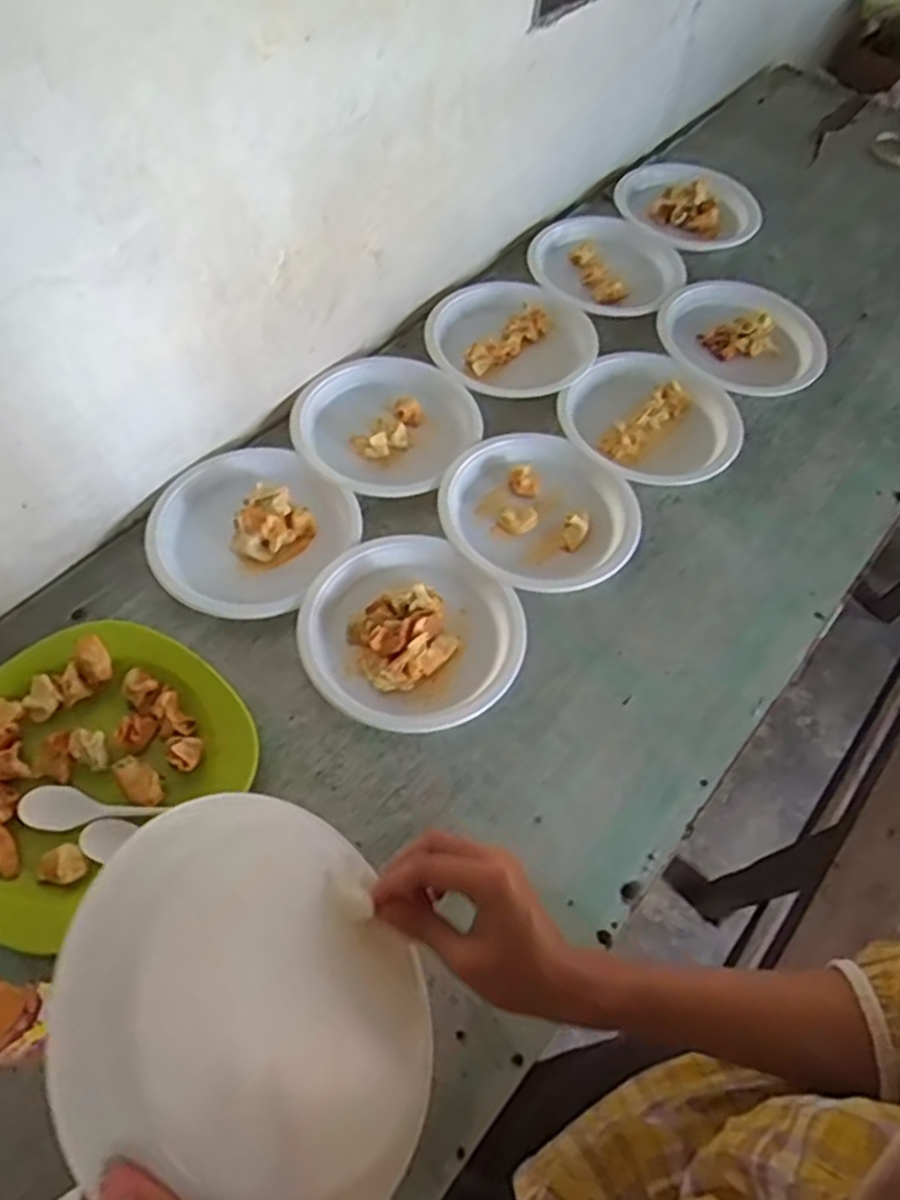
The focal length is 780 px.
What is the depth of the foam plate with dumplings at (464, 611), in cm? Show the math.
Opposite edges: (295, 634), (527, 634)
Actual size ≈ 21.5 cm
Apparent size = 527 - 295 = 232 px
Distance from the camera = focal length × actual size / apparent size = 780 × 21.5 / 232 = 72.3 cm
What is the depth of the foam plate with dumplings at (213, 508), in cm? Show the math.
Opposite edges: (144, 533), (362, 533)
Actual size ≈ 21.6 cm
Apparent size = 362 - 144 = 218 px
Distance from the camera = focal length × actual size / apparent size = 780 × 21.6 / 218 = 77.3 cm
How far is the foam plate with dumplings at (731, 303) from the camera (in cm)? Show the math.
Opposite edges: (672, 296), (814, 383)
Actual size ≈ 20.7 cm
Apparent size = √((814 - 672)² + (383 - 296)²) = 167 px
Distance from the camera = focal length × actual size / apparent size = 780 × 20.7 / 167 = 96.7 cm
